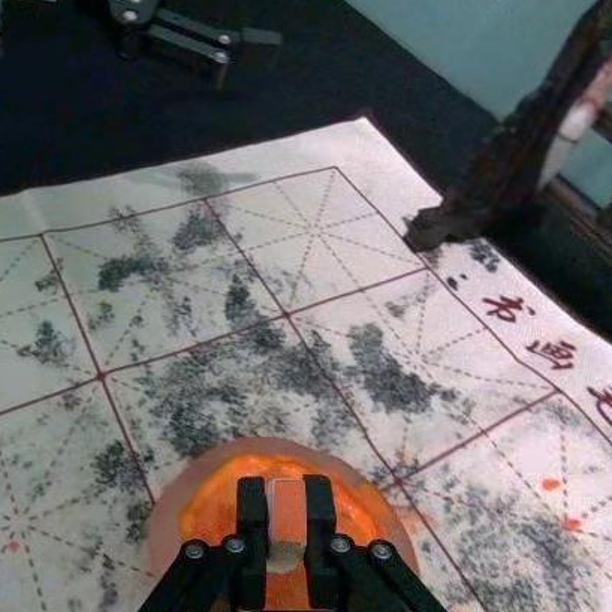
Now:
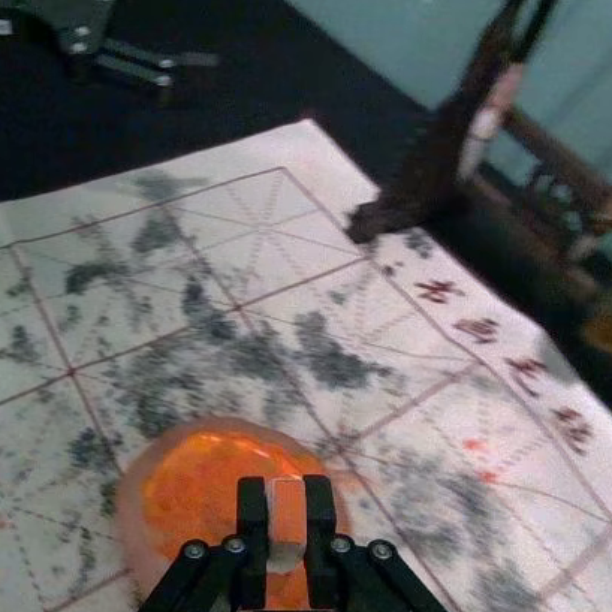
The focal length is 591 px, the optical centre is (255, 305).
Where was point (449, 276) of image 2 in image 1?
[519, 292]
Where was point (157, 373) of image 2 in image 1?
[195, 382]
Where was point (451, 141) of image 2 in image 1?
[532, 141]
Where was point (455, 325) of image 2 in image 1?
[527, 347]
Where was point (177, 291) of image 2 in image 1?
[220, 293]
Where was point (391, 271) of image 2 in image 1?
[454, 284]
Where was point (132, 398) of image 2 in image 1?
[166, 410]
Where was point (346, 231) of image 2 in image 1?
[404, 238]
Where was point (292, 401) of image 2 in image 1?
[344, 423]
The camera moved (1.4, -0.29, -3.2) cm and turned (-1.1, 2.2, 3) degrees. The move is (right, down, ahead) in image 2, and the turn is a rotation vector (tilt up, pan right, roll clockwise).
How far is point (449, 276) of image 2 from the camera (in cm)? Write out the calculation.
Match in image 1: (519, 292)
Lens distortion: small
Without the rotation = (519, 292) rotated by (1.1, -2.2, -3) degrees = (491, 268)
Shift in x = 491 - 449 = 42 px
Pixels from centre = 491 - 255 = 236 px
Depth = (focal length × move right - pixels from centre × move ahead) / shift = (591 × 1.4 - 236 × (-3.2)) / 42 = (827.4 - (-755.2)) / 42 = 1582.6 / 42 = 37.7 cm
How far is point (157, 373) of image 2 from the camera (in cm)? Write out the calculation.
Match in image 1: (195, 382)
Lens distortion: small
Without the rotation = (195, 382) rotated by (1.1, -2.2, -3) degrees = (176, 374)
Shift in x = 176 - 157 = 19 px
Pixels from centre = 176 - 255 = -79 px
Depth = (focal length × move right - pixels from centre × move ahead) / shift = (591 × 1.4 - (-79) × (-3.2)) / 19 = (827.4 - 252.8) / 19 = 574.6 / 19 = 30.2 cm
